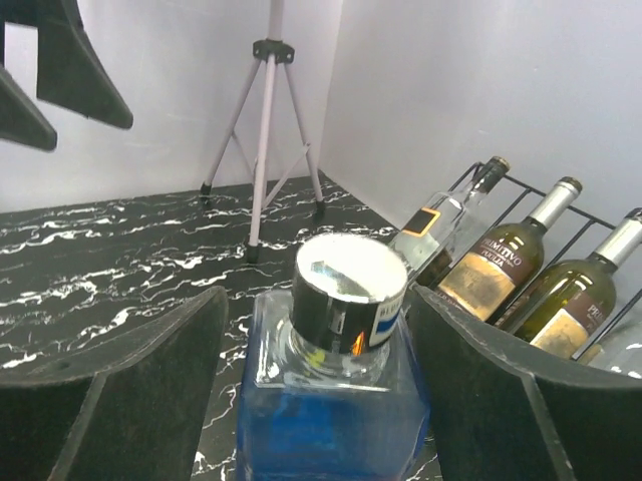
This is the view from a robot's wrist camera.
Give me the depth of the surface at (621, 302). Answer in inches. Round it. 20 in
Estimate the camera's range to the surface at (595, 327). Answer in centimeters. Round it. 40 cm
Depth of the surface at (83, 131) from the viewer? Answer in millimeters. 690 mm
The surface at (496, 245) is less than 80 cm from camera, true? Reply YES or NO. YES
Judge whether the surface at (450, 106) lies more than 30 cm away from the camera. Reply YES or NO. YES
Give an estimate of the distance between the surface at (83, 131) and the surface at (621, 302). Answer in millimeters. 879 mm
